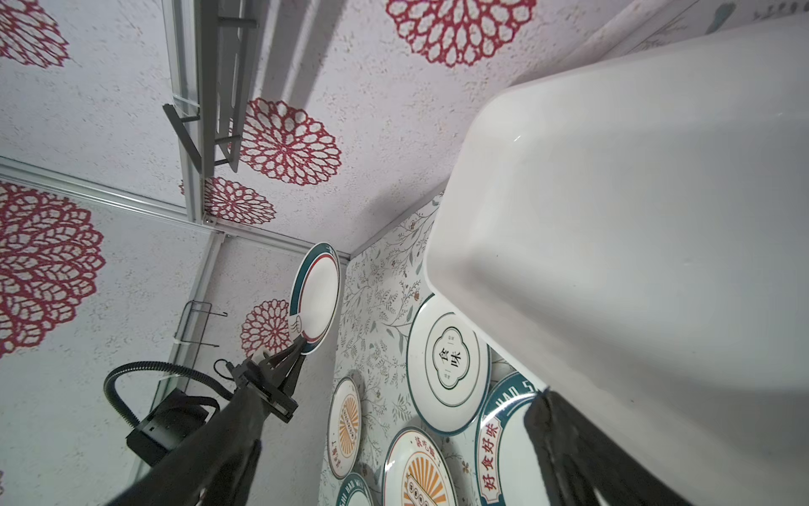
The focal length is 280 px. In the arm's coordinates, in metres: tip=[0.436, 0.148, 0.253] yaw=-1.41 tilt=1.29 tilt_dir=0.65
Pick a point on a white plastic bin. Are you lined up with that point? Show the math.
White plastic bin: pixel (634, 219)
Where the gripper would land if lowered vertically: (686, 425)
Offset right in the picture ≈ 0.026 m, after correcting for the viewing angle (in raw pixels, the point is left of the landing spot)
Offset up in the picture ≈ 0.148 m
Picture right, in the arm's axes = (cos(yaw), sin(yaw)) = (cos(-1.41), sin(-1.41)) = (0.160, -0.987)
Picture up, in the arm's axes = (-sin(yaw), cos(yaw)) = (0.987, 0.160)
Move = offset right × picture right + offset up × picture up = 0.026 × (0.160, -0.987) + 0.148 × (0.987, 0.160) = (0.150, -0.002) m
Goal = tip + move = (0.436, 0.148) + (0.150, -0.002) = (0.586, 0.146) m
Length of the move = √(0.150² + (-0.002)²) = 0.150 m
Lined up (within 0.02 m)? 0.150 ≥ 0.02, so no
